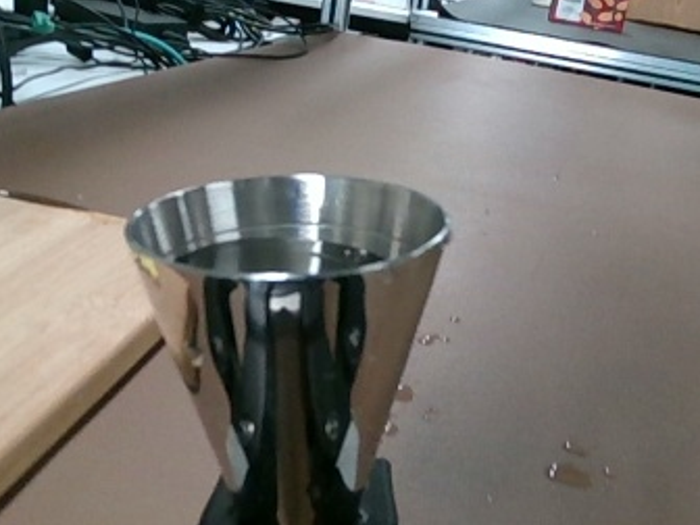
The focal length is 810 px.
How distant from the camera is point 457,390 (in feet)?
1.159

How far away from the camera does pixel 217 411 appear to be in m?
0.112

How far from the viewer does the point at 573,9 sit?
7.683ft

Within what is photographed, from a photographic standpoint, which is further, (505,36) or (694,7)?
(694,7)

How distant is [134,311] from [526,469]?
168 mm

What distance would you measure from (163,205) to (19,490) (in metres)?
0.171

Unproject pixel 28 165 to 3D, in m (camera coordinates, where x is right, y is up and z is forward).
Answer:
(-0.216, 0.065, 0.538)

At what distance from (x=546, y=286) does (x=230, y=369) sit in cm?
39.0

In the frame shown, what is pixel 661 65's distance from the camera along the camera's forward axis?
6.010 ft

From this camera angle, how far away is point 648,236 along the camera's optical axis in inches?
23.15

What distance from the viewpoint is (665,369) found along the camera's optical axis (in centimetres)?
39.6

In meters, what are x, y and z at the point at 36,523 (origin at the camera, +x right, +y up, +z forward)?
(-0.094, -0.078, 0.248)

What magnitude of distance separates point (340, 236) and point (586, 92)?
112.1cm

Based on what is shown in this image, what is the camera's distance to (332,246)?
0.447ft

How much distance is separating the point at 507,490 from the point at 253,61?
2.750 ft

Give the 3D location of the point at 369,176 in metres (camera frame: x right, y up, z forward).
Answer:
(0.016, 0.068, 0.631)

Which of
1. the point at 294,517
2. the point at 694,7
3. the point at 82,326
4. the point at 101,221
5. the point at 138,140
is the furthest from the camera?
the point at 694,7

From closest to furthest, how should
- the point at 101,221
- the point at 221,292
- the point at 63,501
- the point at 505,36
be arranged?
the point at 221,292 → the point at 63,501 → the point at 101,221 → the point at 505,36

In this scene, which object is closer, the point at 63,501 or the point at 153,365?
the point at 63,501

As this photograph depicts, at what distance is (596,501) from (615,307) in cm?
18.3

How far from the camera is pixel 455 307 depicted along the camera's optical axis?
428 millimetres

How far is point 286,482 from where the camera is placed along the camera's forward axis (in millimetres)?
116

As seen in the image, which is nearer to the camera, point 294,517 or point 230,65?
point 294,517
